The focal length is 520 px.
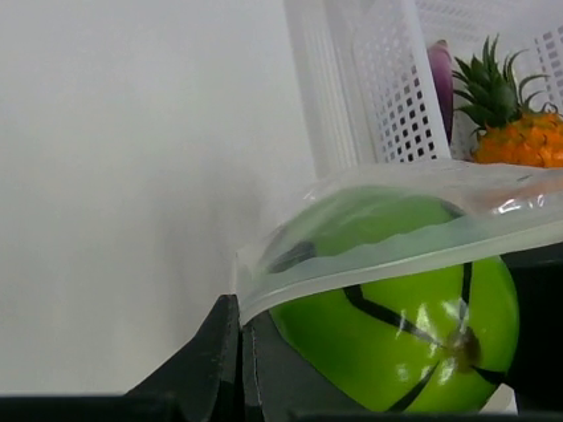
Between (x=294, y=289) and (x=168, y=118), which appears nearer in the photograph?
(x=294, y=289)

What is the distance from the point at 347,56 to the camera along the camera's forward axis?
0.512m

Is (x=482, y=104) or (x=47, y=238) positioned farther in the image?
(x=482, y=104)

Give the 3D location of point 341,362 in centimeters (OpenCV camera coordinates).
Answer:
(1.5, 3.9, 13.1)

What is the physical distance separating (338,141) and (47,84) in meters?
0.251

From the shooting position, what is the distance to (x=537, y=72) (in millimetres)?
582

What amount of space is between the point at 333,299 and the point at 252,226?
0.904 ft

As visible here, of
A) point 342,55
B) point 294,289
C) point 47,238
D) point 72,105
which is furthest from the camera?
point 342,55

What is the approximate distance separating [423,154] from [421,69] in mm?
64

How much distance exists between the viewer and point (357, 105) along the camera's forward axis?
0.498 metres

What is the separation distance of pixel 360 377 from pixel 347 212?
47mm

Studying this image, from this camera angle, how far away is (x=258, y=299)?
0.125 meters

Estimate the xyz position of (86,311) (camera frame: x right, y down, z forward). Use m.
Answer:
(-0.126, 0.065, 0.323)

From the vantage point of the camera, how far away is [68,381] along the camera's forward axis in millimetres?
306

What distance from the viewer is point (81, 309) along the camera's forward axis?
12.65 inches

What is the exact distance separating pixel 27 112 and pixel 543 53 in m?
0.515

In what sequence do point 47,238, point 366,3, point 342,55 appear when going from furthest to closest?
1. point 366,3
2. point 342,55
3. point 47,238

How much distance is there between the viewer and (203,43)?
426 mm

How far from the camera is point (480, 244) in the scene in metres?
0.145

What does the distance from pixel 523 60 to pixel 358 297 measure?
0.547m

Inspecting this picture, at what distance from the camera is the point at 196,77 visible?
0.413 m

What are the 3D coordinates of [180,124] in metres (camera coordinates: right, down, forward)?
(-0.077, -0.066, 0.395)

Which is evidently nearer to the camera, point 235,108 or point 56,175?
point 56,175
